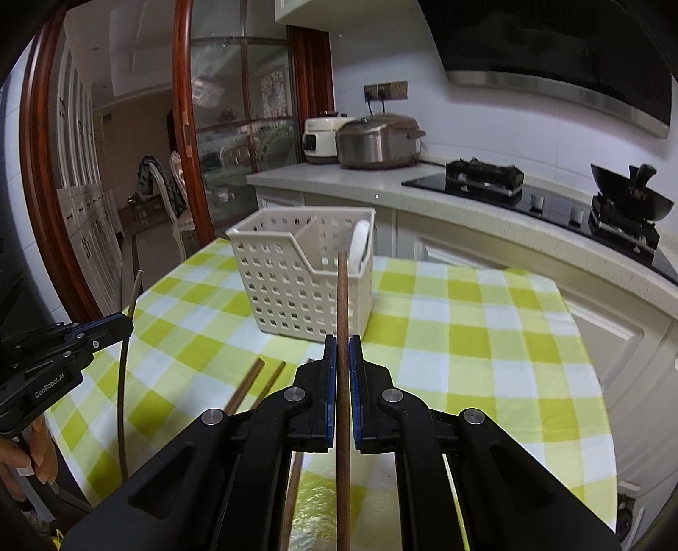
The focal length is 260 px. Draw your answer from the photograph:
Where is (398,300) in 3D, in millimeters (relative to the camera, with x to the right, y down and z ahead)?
(86, 30, 386)

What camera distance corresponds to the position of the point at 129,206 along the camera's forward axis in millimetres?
3892

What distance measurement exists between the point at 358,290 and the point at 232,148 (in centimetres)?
122.4

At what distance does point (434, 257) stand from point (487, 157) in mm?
616

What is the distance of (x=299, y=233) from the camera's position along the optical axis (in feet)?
0.90

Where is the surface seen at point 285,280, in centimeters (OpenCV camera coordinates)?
(-5.9, 0.0, 27.9)

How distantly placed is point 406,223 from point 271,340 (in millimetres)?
440

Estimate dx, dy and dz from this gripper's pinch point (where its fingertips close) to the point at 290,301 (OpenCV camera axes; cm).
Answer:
(-5.9, -1.2, 16.5)

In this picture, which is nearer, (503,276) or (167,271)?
(503,276)

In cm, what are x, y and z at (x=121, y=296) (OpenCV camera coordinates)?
(-207.3, 15.0, 183.0)

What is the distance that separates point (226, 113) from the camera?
1.00 meters

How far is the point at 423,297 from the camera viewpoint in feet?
1.28

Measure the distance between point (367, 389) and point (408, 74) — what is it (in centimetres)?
129.2

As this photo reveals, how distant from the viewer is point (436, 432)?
0.203 feet

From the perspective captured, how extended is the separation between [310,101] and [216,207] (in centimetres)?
81.0

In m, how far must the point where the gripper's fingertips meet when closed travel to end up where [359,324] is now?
0.16

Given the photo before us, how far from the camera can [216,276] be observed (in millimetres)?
484

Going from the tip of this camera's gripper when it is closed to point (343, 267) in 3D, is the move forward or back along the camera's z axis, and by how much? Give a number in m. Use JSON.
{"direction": "forward", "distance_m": 0.035}

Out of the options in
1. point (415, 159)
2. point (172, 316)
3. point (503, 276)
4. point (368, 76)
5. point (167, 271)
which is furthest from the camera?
point (167, 271)

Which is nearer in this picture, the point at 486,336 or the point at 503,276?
the point at 486,336

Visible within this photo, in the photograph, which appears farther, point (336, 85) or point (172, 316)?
point (336, 85)

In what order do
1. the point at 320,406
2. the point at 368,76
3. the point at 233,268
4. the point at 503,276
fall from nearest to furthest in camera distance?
the point at 320,406 < the point at 503,276 < the point at 233,268 < the point at 368,76

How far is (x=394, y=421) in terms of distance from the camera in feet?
0.24

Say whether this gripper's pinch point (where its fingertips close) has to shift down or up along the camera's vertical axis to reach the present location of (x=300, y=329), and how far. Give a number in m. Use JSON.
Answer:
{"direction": "down", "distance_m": 0.023}

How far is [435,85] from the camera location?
837mm

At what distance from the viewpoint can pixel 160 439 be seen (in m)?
0.19

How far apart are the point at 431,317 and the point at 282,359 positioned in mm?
207
